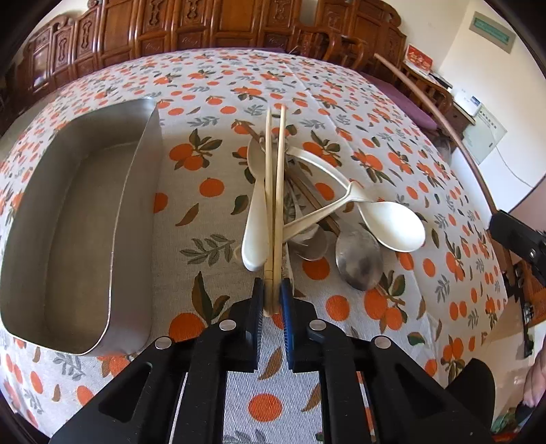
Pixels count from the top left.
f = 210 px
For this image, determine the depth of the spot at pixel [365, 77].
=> 0.854 m.
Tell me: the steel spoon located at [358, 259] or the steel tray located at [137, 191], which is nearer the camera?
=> The steel tray.
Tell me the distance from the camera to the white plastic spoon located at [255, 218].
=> 0.122 m.
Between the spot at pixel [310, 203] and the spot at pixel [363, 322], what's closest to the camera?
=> The spot at pixel [363, 322].
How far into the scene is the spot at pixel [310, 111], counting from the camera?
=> 0.269 m.
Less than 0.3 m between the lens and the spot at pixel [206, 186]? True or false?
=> True.
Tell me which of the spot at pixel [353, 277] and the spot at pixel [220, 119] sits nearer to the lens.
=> The spot at pixel [353, 277].
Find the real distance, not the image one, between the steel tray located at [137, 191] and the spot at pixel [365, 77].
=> 1.277 m.
